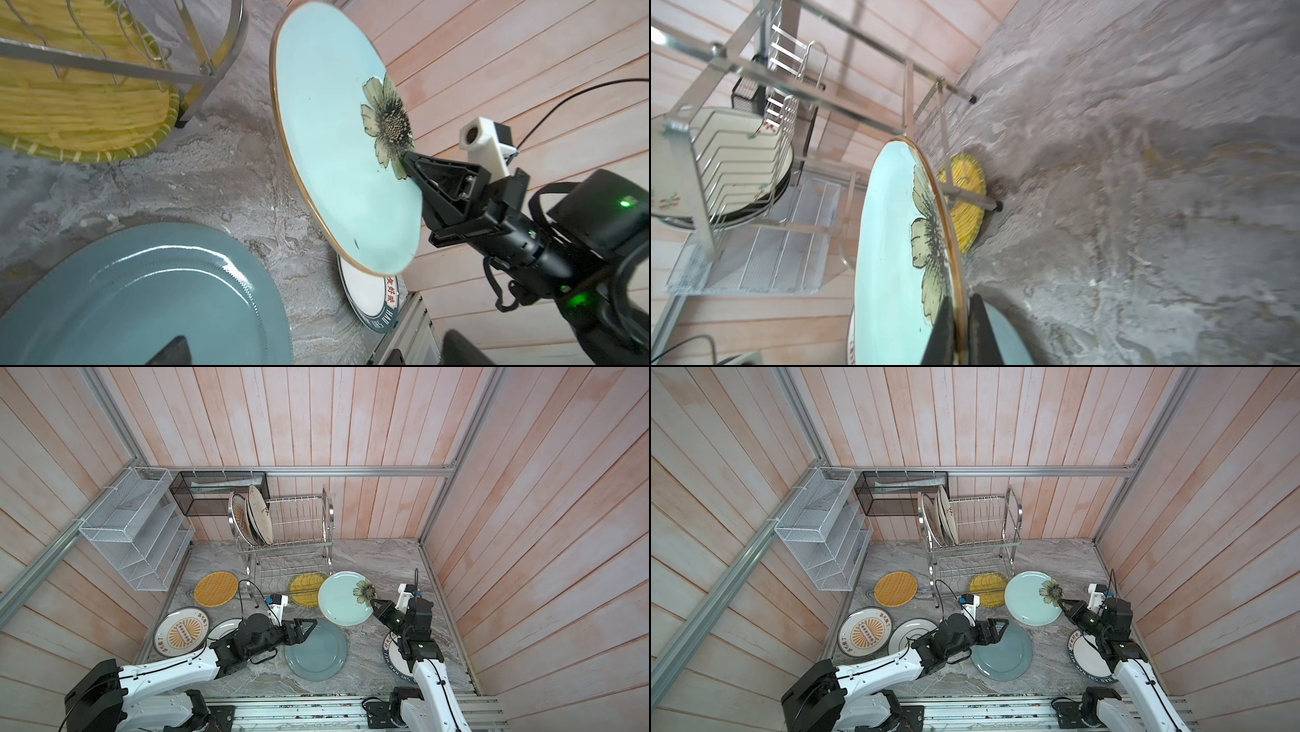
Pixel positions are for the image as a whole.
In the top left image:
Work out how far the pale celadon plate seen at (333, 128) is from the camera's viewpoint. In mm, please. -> The pale celadon plate seen at (333, 128) sits about 204 mm away.
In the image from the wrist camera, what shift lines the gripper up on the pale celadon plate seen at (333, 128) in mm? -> 17 mm to the right and 42 mm up.
